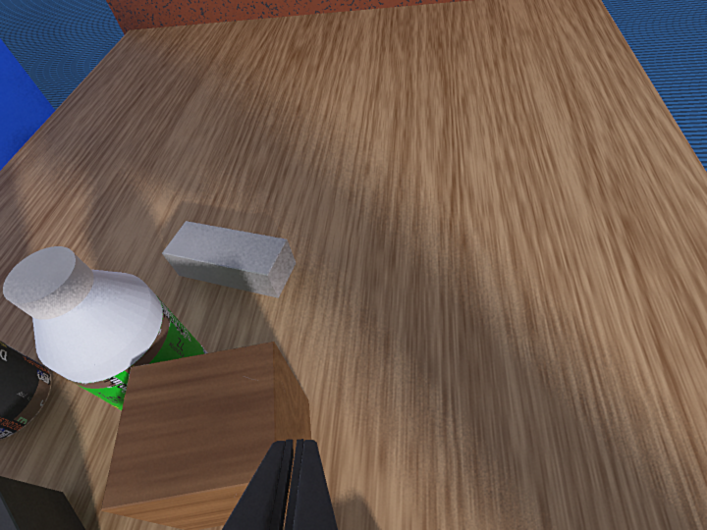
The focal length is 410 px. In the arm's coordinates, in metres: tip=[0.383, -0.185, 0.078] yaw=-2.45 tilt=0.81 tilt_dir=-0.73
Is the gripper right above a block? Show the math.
Block: pixel (201, 434)
Spot straight below the gripper: (353, 513)
Error right in the image: about -0.052 m
Error up in the image: about 0.021 m
Image right, in the arm's axes = (cos(yaw), sin(yaw)) = (cos(-2.45), sin(-2.45)) = (-0.770, -0.638)
Image up, in the arm's axes = (-sin(yaw), cos(yaw)) = (0.638, -0.770)
Move = error right * image right + error up * image up = -0.052 * (-0.770, -0.638) + 0.021 * (0.638, -0.770) = (0.053, 0.017) m
Target = tip + move = (0.383, -0.185) + (0.053, 0.017) = (0.436, -0.168) m
Distance to move = sqrt(0.053^2 + 0.017^2) = 0.056 m
Lined up (within 0.02 m)? 0.056 >= 0.02, so no
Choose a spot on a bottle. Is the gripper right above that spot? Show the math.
Bottle: pixel (94, 321)
Spot straight below the gripper: (353, 513)
Error right in the image: about -0.102 m
Error up in the image: about 0.068 m
Image right, in the arm's axes = (cos(yaw), sin(yaw)) = (cos(-2.45), sin(-2.45)) = (-0.770, -0.638)
Image up, in the arm's axes = (-sin(yaw), cos(yaw)) = (0.638, -0.770)
Move = error right * image right + error up * image up = -0.102 * (-0.770, -0.638) + 0.068 * (0.638, -0.770) = (0.122, 0.013) m
Target = tip + move = (0.383, -0.185) + (0.122, 0.013) = (0.505, -0.172) m
Distance to move = sqrt(0.122^2 + 0.013^2) = 0.123 m
Lined up (within 0.02 m)? 0.123 >= 0.02, so no
